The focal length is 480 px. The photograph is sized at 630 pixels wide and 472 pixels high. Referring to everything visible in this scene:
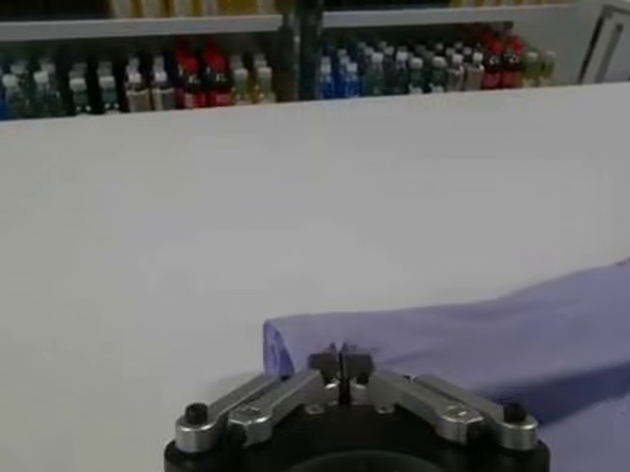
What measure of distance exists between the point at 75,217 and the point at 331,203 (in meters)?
0.220

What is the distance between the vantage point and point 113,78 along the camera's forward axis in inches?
53.39

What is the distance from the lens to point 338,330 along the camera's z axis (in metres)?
0.279

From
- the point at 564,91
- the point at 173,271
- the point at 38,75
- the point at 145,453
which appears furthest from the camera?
the point at 38,75

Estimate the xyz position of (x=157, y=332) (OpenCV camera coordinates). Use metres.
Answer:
(-0.102, 0.062, 0.309)

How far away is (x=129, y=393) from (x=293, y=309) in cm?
11.6

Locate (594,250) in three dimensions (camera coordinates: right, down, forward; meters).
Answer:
(0.234, 0.012, 0.403)

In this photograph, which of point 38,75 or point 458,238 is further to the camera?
point 38,75

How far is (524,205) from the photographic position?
45.4 centimetres

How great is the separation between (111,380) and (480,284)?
0.858 feet

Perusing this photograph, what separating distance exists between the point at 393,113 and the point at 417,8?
95.5cm

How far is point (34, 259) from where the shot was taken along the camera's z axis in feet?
1.179

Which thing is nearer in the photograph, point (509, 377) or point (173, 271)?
point (509, 377)

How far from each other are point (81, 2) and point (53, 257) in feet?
3.516

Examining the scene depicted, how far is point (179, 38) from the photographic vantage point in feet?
4.714

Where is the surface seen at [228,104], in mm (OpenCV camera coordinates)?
(-249, -378, 1392)

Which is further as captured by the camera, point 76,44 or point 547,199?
point 76,44

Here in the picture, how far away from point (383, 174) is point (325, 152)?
71 mm

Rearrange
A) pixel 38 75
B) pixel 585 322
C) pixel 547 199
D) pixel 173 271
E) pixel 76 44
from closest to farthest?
pixel 585 322 < pixel 173 271 < pixel 547 199 < pixel 38 75 < pixel 76 44

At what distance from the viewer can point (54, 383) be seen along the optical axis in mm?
274

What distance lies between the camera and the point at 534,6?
1501 millimetres

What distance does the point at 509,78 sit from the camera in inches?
63.93

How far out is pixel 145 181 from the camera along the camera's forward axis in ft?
1.489
